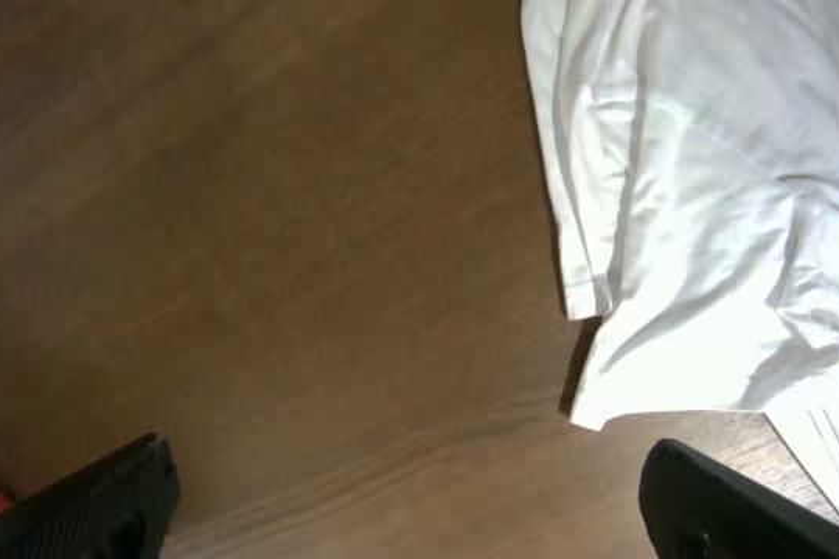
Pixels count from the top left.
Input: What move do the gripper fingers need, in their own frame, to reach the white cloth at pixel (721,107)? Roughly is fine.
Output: right 176 mm; up 41 mm; forward 227 mm
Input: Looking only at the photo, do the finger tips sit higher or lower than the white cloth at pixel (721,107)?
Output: lower
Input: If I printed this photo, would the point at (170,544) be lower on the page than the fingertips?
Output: yes
